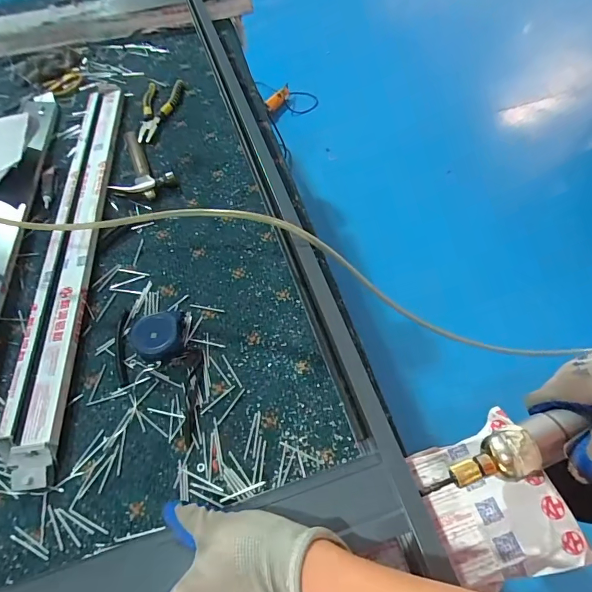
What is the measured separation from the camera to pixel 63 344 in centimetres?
52.4

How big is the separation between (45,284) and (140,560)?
1.275ft

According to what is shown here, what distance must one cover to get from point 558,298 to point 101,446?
6.209ft

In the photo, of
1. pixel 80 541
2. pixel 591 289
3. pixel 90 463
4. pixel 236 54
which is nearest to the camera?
pixel 80 541

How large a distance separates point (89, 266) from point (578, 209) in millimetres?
1896

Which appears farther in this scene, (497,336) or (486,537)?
(497,336)

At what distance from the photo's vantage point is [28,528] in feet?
1.428

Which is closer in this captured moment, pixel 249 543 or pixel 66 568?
pixel 249 543

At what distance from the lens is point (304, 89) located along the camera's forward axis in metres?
2.150

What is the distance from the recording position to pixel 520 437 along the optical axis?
0.350 meters

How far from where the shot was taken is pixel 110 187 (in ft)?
2.197

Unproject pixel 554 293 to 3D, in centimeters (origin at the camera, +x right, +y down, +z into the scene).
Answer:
(112.8, -1.3, 176.7)

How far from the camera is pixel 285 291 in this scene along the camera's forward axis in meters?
0.577

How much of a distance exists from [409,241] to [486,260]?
0.353 meters

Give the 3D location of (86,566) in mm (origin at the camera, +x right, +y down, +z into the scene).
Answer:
(-185, 238, 358)

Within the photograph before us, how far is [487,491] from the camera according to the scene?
0.382 m

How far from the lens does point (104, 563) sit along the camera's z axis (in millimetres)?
354

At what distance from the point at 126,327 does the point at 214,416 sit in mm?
183

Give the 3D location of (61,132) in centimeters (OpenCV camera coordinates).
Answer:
(-44.7, -31.2, 77.4)

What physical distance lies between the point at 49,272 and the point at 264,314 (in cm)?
31.2

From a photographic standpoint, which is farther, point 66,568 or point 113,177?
point 113,177

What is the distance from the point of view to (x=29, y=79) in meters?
0.855

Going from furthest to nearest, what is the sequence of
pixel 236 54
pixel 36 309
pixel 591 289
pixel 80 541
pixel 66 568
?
pixel 591 289
pixel 236 54
pixel 36 309
pixel 80 541
pixel 66 568
